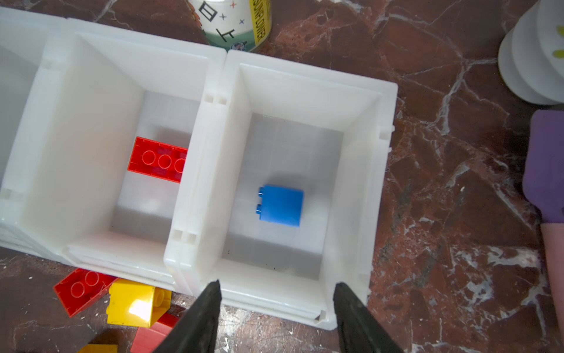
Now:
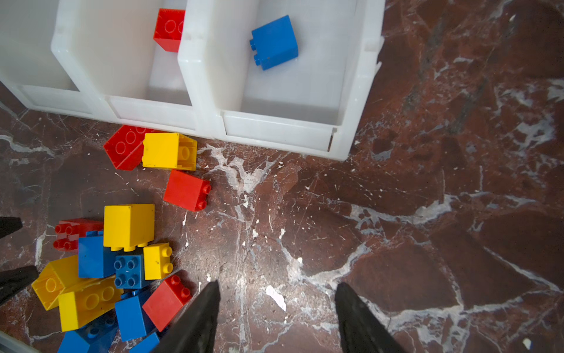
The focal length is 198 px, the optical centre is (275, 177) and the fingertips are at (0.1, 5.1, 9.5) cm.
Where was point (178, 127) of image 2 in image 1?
[153, 280]
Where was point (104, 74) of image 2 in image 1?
[63, 224]
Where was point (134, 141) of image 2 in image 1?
[96, 283]
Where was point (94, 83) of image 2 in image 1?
[48, 240]
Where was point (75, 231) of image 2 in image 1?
out of view
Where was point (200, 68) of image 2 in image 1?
[190, 270]
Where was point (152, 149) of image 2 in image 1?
[119, 304]
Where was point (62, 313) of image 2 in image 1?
out of view
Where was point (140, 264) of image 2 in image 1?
out of view
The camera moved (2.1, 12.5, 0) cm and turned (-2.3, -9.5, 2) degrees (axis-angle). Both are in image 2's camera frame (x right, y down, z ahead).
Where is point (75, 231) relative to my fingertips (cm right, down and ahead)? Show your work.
In image 1: out of view, so can't triangulate
Estimated depth ≈ 22.3 cm
Right of the camera ≈ -22.6 cm
Down from the camera ≈ 5.7 cm
Offset = (right, down, depth) − fingertips = (-22.6, 5.7, 22.3) − (0.1, 5.1, 9.5) = (-22.7, 0.6, 12.8) cm
Between the fingers? no
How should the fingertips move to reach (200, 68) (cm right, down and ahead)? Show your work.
In image 1: (190, 270)
Lens distortion: small
Without the rotation = (190, 270) rotated by (2.3, 9.5, -2) degrees = (231, 258)
Shift in y = 258 − 68 = 190 px
Pixels from centre = 258 − 177 = 81 px
Depth = (focal length × move down − pixels from centre × move ahead) ÷ shift = (198 × 12.5 − 81 × 0) ÷ 190 = (2475 − 0) ÷ 190 = 2475 ÷ 190 = 13.0 cm
Right of the camera ≈ -5.0 cm
Down from the camera ≈ -6.6 cm
Offset = (right, down, depth) − fingertips = (-5.0, -6.6, 13.0) − (0.1, 5.1, 9.5) = (-5.1, -11.7, 3.5) cm
Between the fingers? no
